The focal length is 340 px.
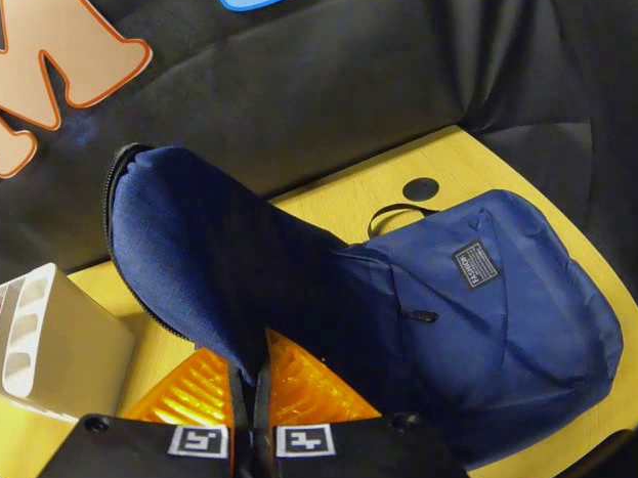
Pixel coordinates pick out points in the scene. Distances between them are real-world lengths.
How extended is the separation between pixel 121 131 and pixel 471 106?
574 millimetres

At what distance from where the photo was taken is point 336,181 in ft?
1.770

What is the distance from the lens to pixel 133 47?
301 millimetres

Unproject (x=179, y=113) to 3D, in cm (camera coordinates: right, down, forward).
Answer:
(-18.7, -19.6, 39.0)

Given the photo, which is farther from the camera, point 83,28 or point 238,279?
point 83,28

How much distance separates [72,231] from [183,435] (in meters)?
0.629

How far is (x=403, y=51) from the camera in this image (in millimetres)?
396

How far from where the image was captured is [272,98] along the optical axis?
410 mm

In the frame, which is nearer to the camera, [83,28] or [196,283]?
[196,283]

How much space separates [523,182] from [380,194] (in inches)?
8.61

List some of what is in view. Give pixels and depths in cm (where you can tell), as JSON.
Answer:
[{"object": "bench", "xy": [552, 457]}, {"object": "blue fabric schoolbag", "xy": [470, 313], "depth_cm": 26.7}, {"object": "white plastic bookshelf", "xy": [60, 344], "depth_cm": 29.1}, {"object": "yellow wooden tabletop", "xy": [624, 313]}]

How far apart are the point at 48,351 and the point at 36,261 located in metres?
0.446

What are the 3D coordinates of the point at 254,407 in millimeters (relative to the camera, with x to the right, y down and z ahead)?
(-17, 62, 92)

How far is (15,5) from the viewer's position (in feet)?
0.588

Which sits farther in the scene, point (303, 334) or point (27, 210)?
point (27, 210)

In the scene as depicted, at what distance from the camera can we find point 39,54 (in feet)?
0.829

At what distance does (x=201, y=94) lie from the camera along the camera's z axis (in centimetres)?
37.8

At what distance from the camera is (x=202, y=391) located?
9.3 centimetres
